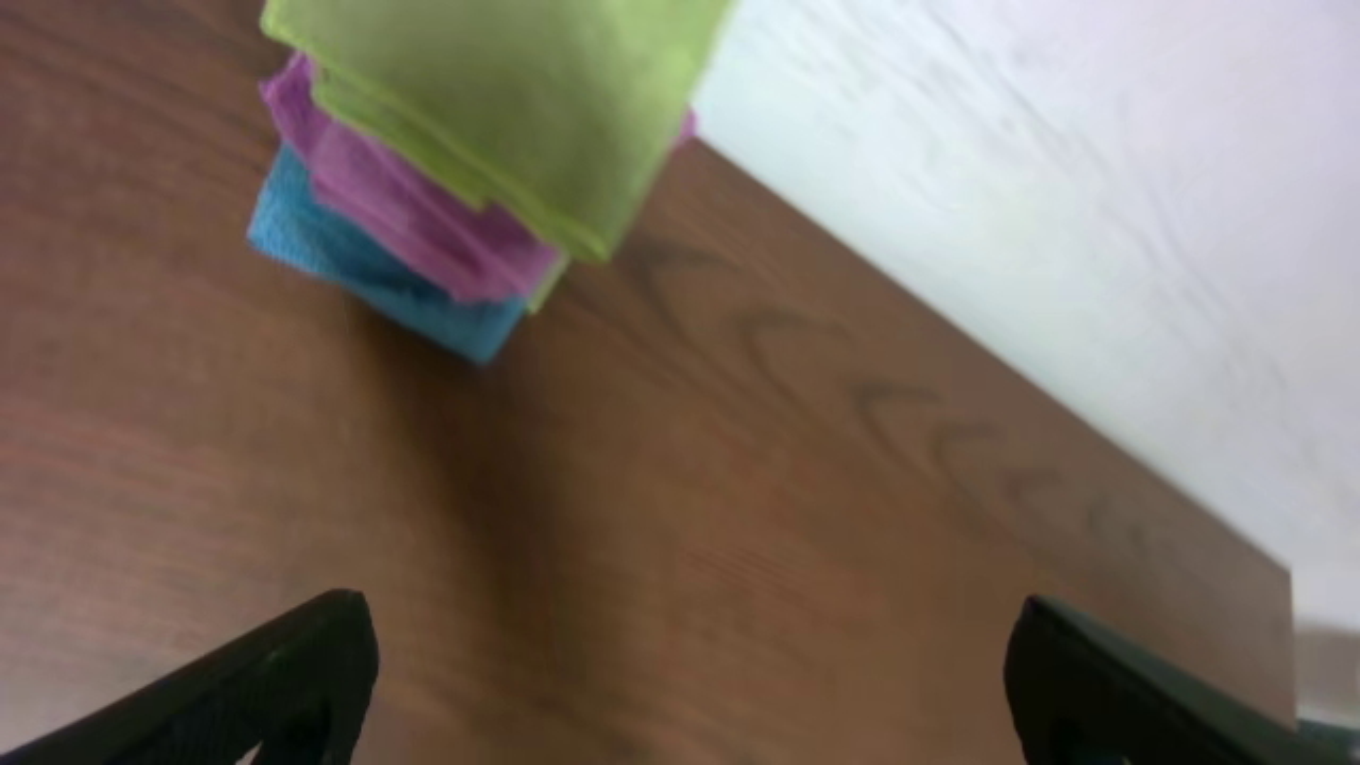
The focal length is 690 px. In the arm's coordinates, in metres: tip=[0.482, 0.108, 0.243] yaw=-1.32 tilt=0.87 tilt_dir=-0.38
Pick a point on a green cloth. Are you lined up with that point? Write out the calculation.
Green cloth: at (521, 94)
Where the gripper would land if lowered vertically: (344, 557)
Gap right in the image ≈ 0.011 m
Gap up in the image ≈ 0.147 m
Image right, in the arm's axes = (cos(yaw), sin(yaw)) = (cos(-1.32), sin(-1.32)) = (0.248, -0.969)
Image up, in the arm's axes = (-sin(yaw), cos(yaw)) = (0.969, 0.248)
Move = gap right * image right + gap up * image up = 0.011 * (0.248, -0.969) + 0.147 * (0.969, 0.248) = (0.145, 0.026) m
Goal = tip + move = (0.482, 0.108) + (0.145, 0.026) = (0.627, 0.134) m
Distance to move = sqrt(0.145^2 + 0.026^2) = 0.147 m
Lined up (within 0.02 m)? 0.147 >= 0.02, so no
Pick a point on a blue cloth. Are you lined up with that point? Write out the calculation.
Blue cloth: at (300, 234)
Where the gripper would land if lowered vertically: (344, 557)
Gap right in the image ≈ -0.034 m
Gap up in the image ≈ 0.132 m
Image right, in the arm's axes = (cos(yaw), sin(yaw)) = (cos(-1.32), sin(-1.32)) = (0.248, -0.969)
Image up, in the arm's axes = (-sin(yaw), cos(yaw)) = (0.969, 0.248)
Move = gap right * image right + gap up * image up = -0.034 * (0.248, -0.969) + 0.132 * (0.969, 0.248) = (0.119, 0.066) m
Goal = tip + move = (0.482, 0.108) + (0.119, 0.066) = (0.601, 0.174) m
Distance to move = sqrt(0.119^2 + 0.066^2) = 0.136 m
Lined up (within 0.02 m)? 0.136 >= 0.02, so no
